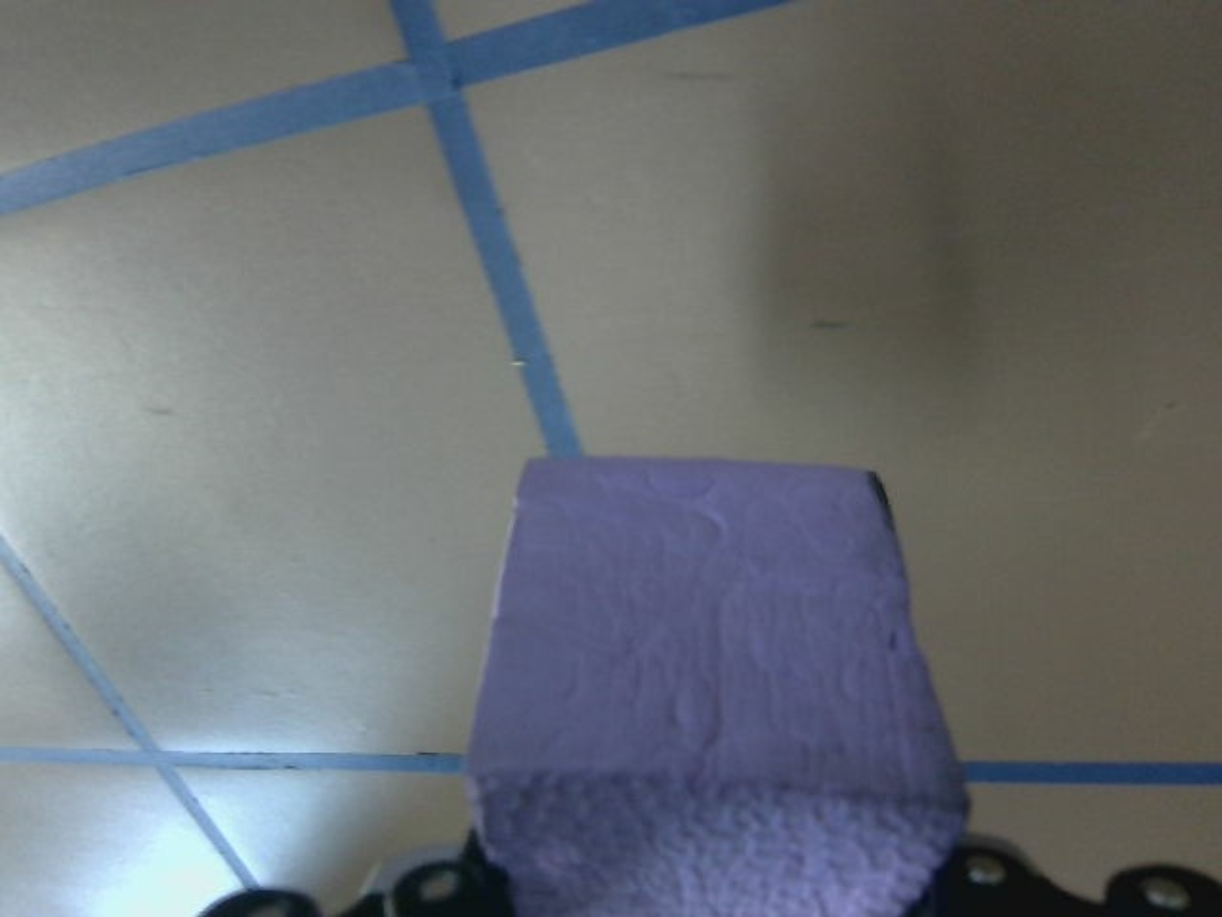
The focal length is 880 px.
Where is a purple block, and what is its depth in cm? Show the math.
Location: (711, 736)
Endpoints: (482, 687), (930, 687)
Apparent size = 930 - 482 = 448 px
Physical size ~ 5.4 cm
Distance = focal length * physical size / apparent size = 880 * 5.4 / 448 = 10.6 cm
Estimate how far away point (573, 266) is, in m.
0.219
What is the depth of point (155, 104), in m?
0.220
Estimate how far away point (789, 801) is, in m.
0.097
